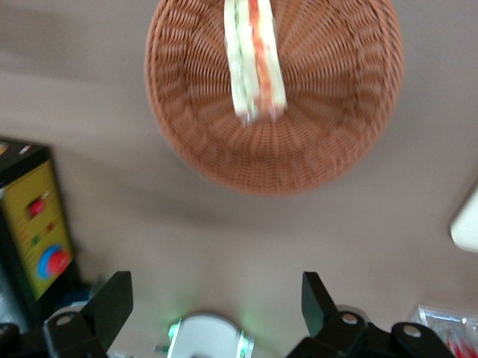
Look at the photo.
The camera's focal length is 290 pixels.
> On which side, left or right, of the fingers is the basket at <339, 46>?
Right
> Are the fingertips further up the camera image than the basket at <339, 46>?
No
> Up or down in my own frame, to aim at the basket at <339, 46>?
Up
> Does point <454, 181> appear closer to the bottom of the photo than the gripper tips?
No
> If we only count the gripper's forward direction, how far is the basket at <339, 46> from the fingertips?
~215 millimetres
